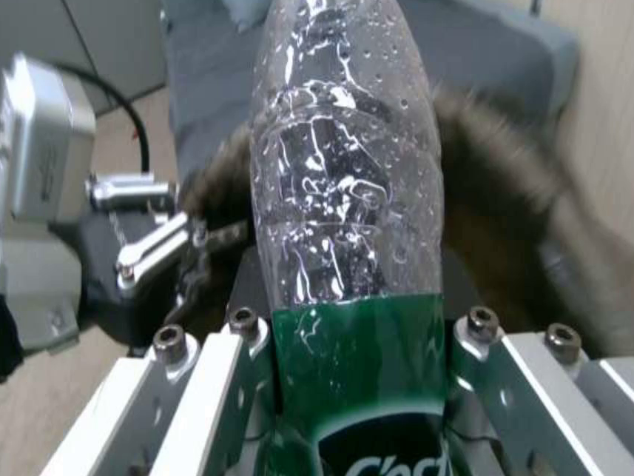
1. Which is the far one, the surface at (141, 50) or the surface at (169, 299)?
The surface at (141, 50).
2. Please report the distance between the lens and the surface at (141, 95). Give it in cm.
~174 cm.
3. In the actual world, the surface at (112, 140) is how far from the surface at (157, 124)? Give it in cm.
~22 cm.
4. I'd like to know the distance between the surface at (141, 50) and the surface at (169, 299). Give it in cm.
~170 cm.
